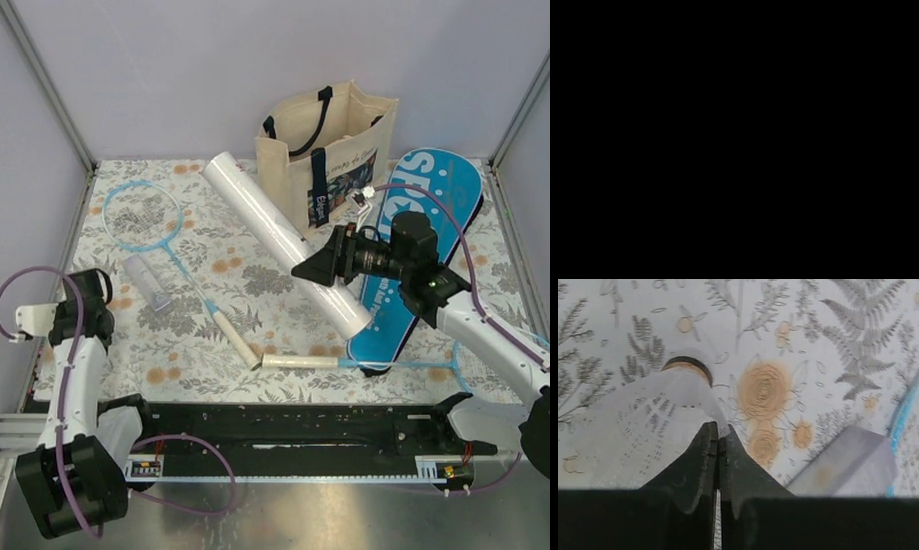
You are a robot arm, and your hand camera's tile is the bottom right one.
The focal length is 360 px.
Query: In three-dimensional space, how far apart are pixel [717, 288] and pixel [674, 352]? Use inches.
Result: 1.9 inches.
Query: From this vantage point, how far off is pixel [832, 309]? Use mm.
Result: 274 millimeters.
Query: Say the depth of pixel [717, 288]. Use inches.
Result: 8.5 inches.
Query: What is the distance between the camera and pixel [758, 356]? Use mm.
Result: 246 millimeters.
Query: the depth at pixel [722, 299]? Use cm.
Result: 22.0 centimeters.
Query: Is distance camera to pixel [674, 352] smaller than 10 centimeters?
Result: No.
